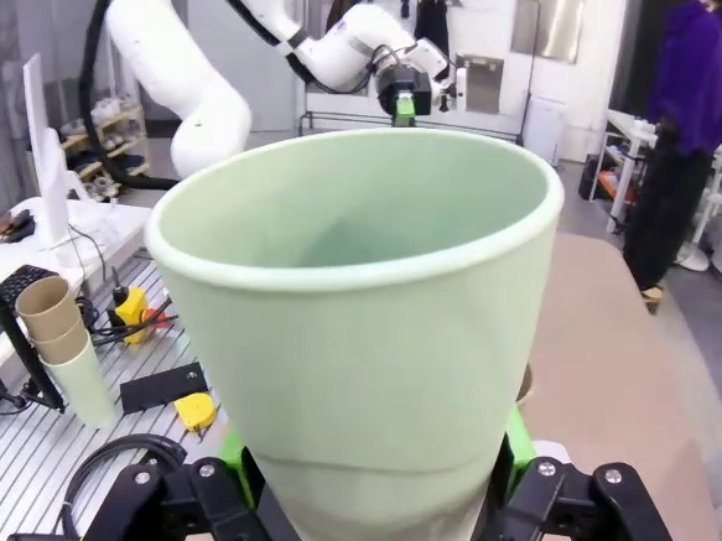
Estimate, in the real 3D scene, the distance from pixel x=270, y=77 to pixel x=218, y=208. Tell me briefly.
Estimated: 423.1 centimetres.
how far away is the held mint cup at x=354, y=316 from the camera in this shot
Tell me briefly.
6.0 centimetres from the camera.
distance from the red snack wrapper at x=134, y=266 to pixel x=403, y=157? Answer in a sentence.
I'd need a view that shows the red snack wrapper, and this one doesn't.
